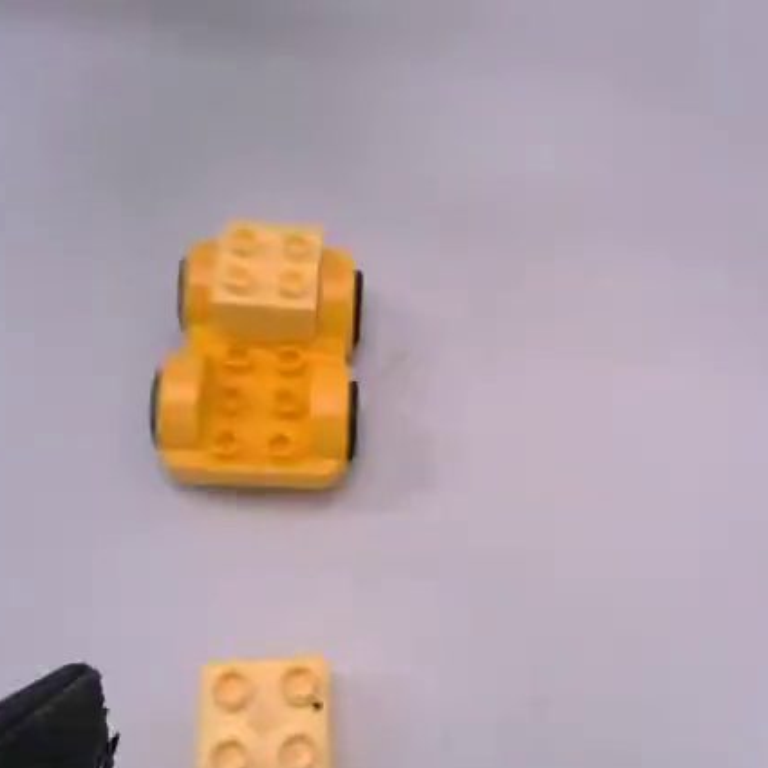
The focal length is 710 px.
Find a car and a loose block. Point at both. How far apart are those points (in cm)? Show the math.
Car: at (261, 360), depth: about 22.7 cm
Loose block: at (264, 759), depth: about 16.7 cm
Offset across the image: about 10.3 cm
Depth offset = 22.7 - 16.7 = 6.0 cm
Distance = sqrt(offset across the image^2 + depth offset^2) = sqrt(10.3^2 + 6.0^2) = 11.9 cm
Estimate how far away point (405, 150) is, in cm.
32.6
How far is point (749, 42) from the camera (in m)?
0.428
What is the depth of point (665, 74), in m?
0.393
